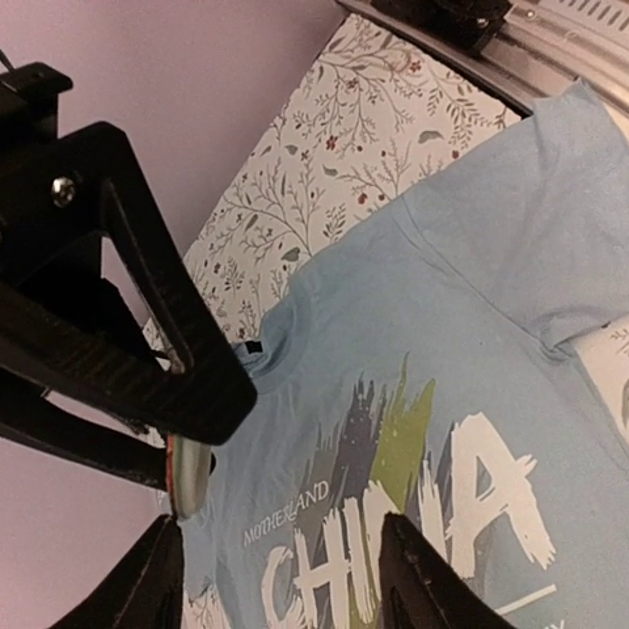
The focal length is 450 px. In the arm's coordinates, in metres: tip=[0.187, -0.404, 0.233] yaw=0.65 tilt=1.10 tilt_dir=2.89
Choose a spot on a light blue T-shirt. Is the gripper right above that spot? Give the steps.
Light blue T-shirt: pixel (429, 393)
Spot straight below the gripper: (563, 465)
Error right in the picture ≈ -0.100 m
Error up in the picture ≈ 0.061 m
Picture right, in the arm's axes = (cos(yaw), sin(yaw)) = (cos(0.65), sin(0.65)) = (0.796, 0.605)
Picture up, in the arm's axes = (-sin(yaw), cos(yaw)) = (-0.605, 0.796)
Move = error right · picture right + error up · picture up = -0.100 · (0.796, 0.605) + 0.061 · (-0.605, 0.796) = (-0.117, -0.012) m
New position = tip + move = (0.187, -0.404) + (-0.117, -0.012) = (0.070, -0.416) m
Distance to move = √((-0.117)² + (-0.012)²) = 0.118 m
Lined up (within 0.02 m)? 0.118 ≥ 0.02, so no
